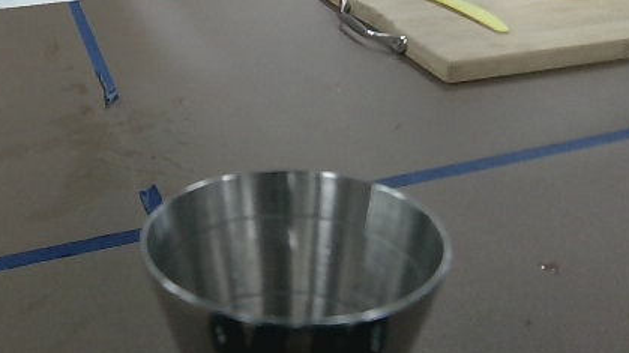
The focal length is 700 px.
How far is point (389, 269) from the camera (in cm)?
16.0
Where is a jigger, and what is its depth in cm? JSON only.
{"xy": [297, 280], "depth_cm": 17.0}
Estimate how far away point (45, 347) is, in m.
0.279
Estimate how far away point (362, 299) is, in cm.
16.4
